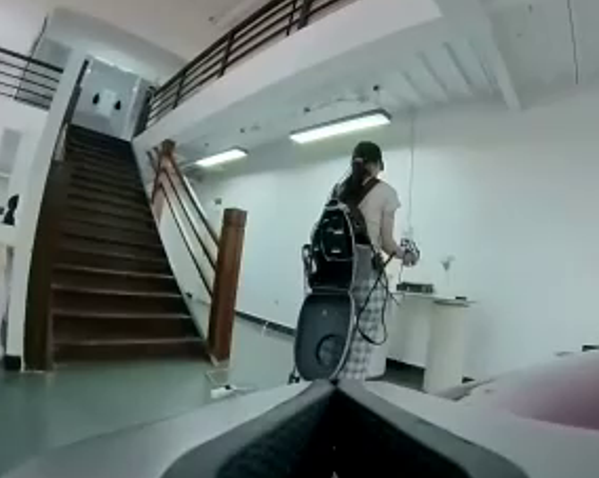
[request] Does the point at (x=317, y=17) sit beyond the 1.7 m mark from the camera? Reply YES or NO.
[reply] YES
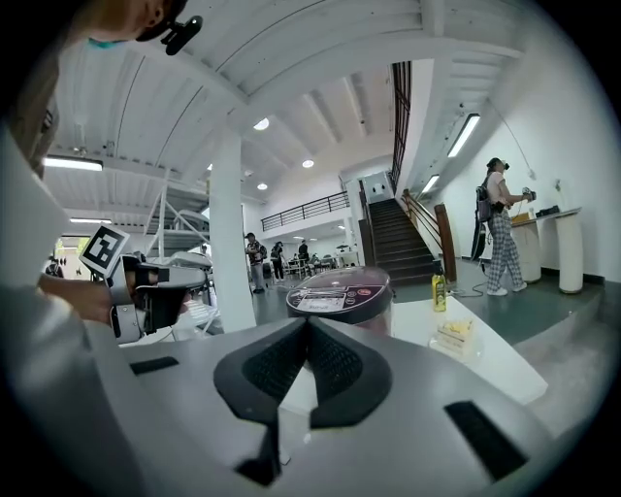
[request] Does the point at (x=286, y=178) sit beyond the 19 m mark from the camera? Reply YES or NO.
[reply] NO
